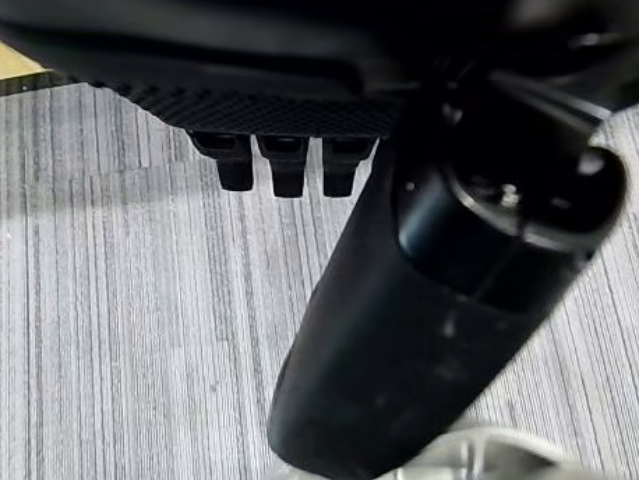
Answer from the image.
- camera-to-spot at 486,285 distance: 2 in
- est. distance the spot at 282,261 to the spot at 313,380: 21 in
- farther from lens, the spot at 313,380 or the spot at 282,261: The spot at 282,261
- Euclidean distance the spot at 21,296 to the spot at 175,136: 13 in
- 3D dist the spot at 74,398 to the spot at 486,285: 27 in
